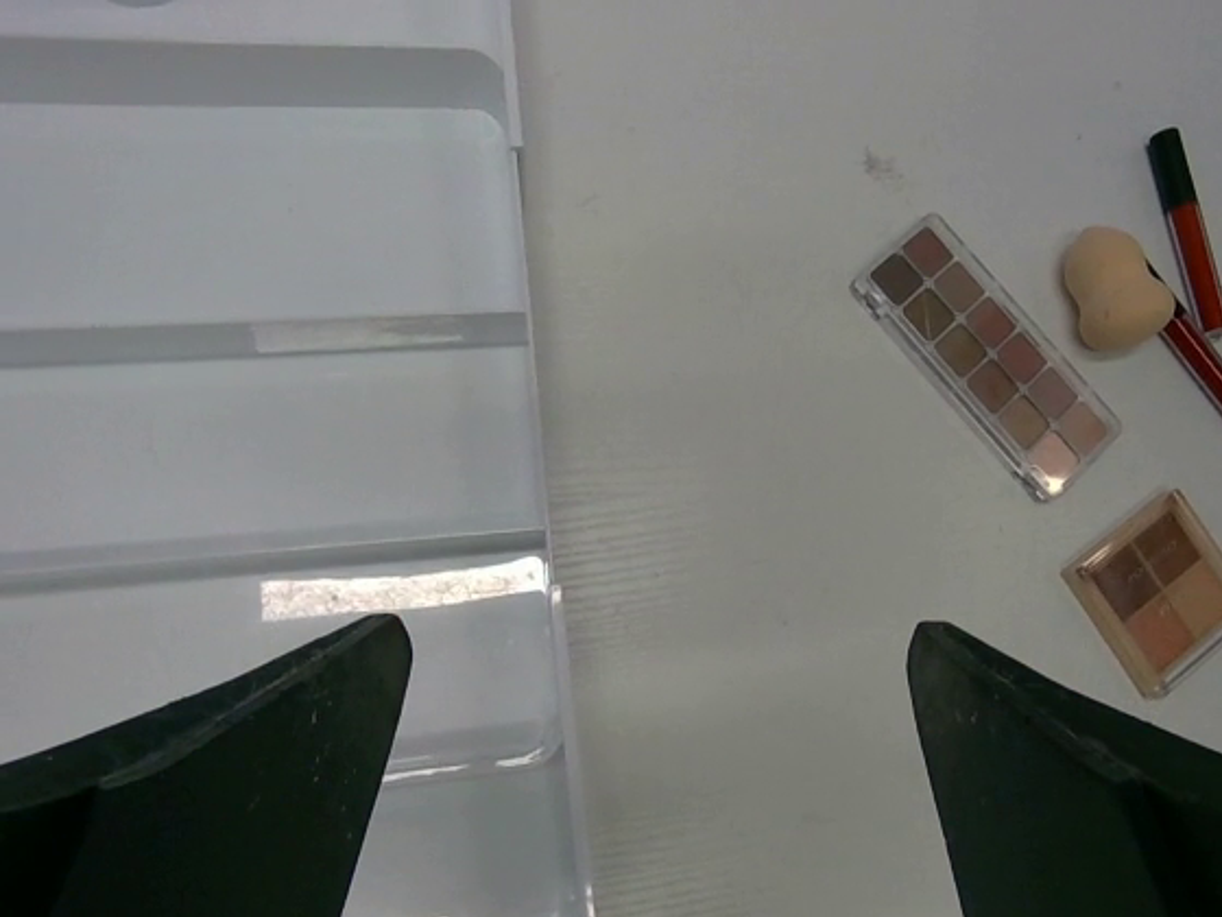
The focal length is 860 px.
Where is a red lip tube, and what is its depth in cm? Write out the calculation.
Pixel: (1190, 201)
Opposite edges: (1159, 131), (1216, 335)
Span in pixels = √((1216 - 1159)² + (335 - 131)²) = 212 px
Physical span ≈ 10.2 cm
Depth = focal length × physical span / span in pixels = 860 × 10.2 / 212 = 41.4 cm
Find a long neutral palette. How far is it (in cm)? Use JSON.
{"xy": [987, 354], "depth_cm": 37.2}
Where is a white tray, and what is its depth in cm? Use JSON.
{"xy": [262, 459], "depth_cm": 31.0}
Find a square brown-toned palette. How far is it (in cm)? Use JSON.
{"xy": [1161, 590], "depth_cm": 37.0}
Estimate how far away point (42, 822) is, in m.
0.067
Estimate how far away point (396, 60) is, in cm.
31.7
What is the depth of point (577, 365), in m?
0.341
